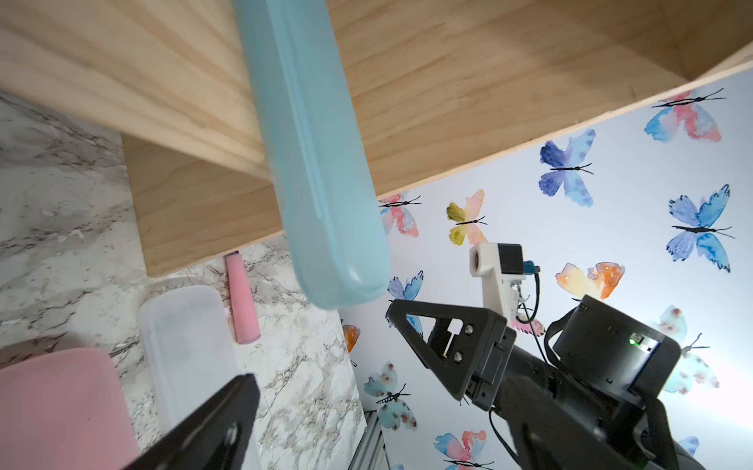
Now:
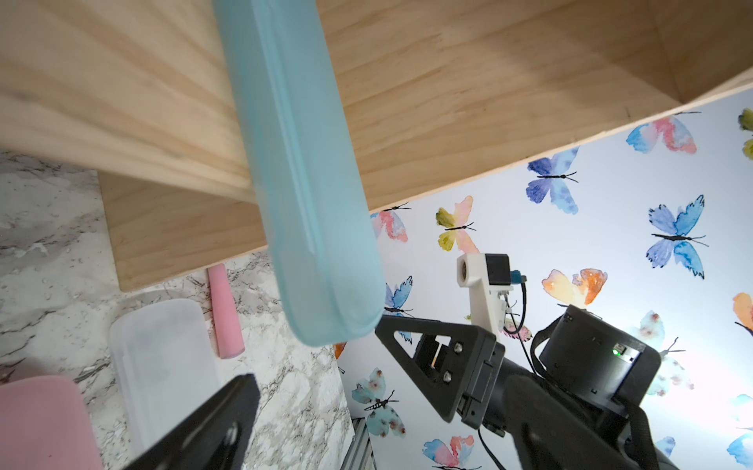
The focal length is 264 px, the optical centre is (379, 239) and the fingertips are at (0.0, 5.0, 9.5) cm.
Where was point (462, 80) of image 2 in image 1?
[466, 66]
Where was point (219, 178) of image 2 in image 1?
[237, 150]
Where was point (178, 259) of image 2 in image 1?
[199, 245]
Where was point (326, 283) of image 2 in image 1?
[333, 248]
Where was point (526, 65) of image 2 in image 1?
[529, 49]
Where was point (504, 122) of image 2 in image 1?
[508, 105]
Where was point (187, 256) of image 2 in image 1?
[207, 242]
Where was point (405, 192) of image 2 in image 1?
[411, 177]
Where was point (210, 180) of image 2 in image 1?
[229, 153]
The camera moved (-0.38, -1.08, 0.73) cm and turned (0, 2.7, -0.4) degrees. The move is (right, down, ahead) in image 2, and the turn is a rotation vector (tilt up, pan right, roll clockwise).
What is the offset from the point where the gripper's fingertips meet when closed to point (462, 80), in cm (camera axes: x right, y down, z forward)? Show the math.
In image 1: (466, 66)
Lens distortion: small, but non-square pixels can throw off triangulation
Depth ≈ 17.8 cm
Right of the camera ≈ 5.6 cm
Down from the camera ≈ -10.1 cm
From the fingertips = (right, down, depth) − fingertips = (5.6, -10.1, 17.8) − (0.0, 5.0, 9.5) = (5.6, -15.1, 8.3) cm
Is that point where the fingertips would close? no
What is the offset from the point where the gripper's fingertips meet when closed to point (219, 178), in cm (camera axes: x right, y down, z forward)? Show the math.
In image 1: (237, 150)
Lens distortion: small
Corrected for the turn = (237, 150) rotated by (0, -2.7, 0.4) degrees = (221, 147)
Disparity in y = 147 − 178 = -31 px
Pixels from centre = 147 − 239 = -92 px
Depth = (focal length × move down − pixels from centre × move ahead) / disparity = (264 × (-1.08) − (-92) × 0.73) / (-31) = (-285.12 − (-67.16)) / (-31) = -217.96 / (-31) = 7.0 cm
Right of the camera = (x − centre x) × depth / focal length = (219 − 379) × 7.0 / 264 = -4.2 cm
Down from the camera = (y − centre y) × depth / focal length = (178 − 239) × 7.0 / 264 = -1.6 cm
From the fingertips = (right, down, depth) − fingertips = (-4.2, -1.6, 7.0) − (0.0, 5.0, 9.5) = (-4.2, -6.6, -2.5) cm
Is that point where the fingertips would close? no
